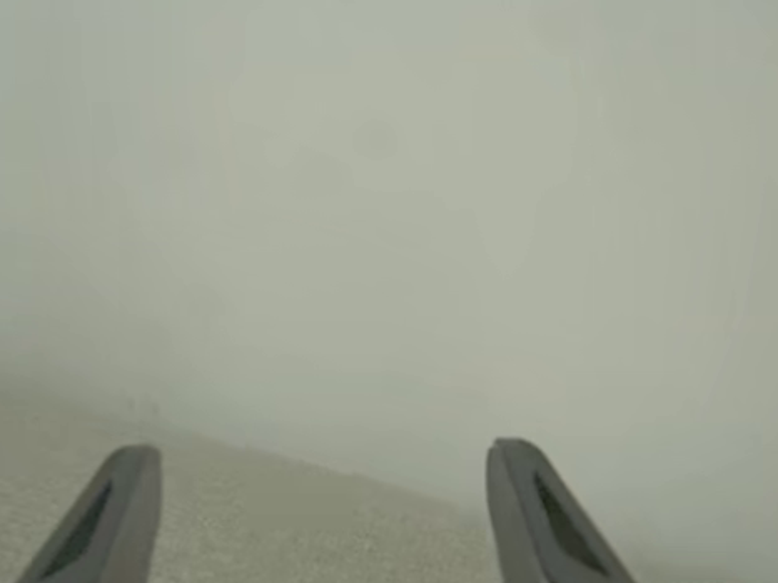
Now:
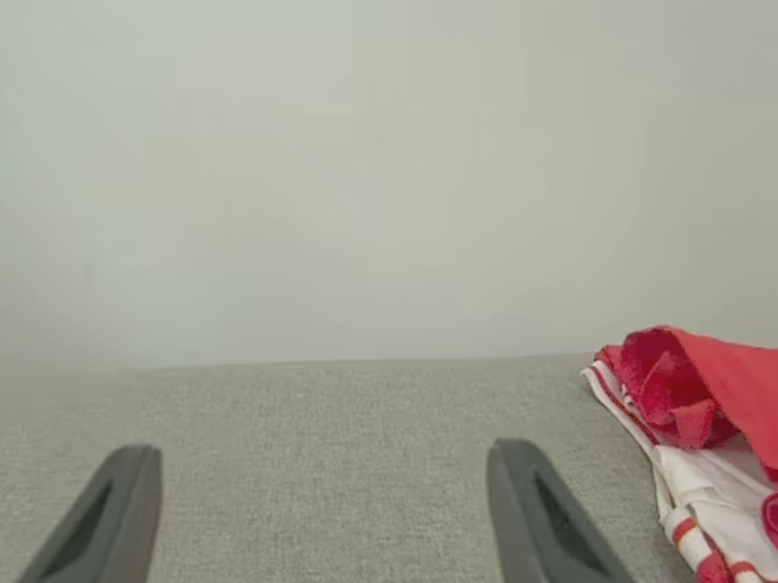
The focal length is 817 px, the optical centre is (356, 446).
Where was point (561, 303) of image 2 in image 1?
[682, 486]
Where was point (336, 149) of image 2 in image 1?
[489, 268]
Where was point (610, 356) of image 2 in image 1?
out of view
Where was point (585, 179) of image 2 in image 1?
[746, 370]
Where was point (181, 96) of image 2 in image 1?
[347, 173]
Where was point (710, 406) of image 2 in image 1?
out of view
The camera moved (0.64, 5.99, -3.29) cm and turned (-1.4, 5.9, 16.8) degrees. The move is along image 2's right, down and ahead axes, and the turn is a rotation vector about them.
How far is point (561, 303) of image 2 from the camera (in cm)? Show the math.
In image 1: (682, 486)
Lens distortion: small
With the camera's turn undone = (682, 486) rotated by (1.4, -5.9, -16.8) degrees = (584, 385)
Disparity in y = 385 − 303 = 82 px
Pixels from centre = 385 − 446 = -61 px
Depth = (focal length × move down − pixels from centre × move ahead) / disparity = (817 × 5.99 − (-61) × (-3.29)) / 82 = (4893.83 − 200.69) / 82 = 4693.14 / 82 = 57.2 cm
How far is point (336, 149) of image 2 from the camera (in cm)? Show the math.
In image 1: (489, 268)
Lens distortion: small
With the camera's turn undone = (489, 268) rotated by (1.4, -5.9, -16.8) degrees = (346, 230)
Disparity in y = 230 − 149 = 81 px
Pixels from centre = 230 − 446 = -216 px
Depth = (focal length × move down − pixels from centre × move ahead) / disparity = (817 × 5.99 − (-216) × (-3.29)) / 81 = (4893.83 − 710.64) / 81 = 4183.19 / 81 = 51.6 cm
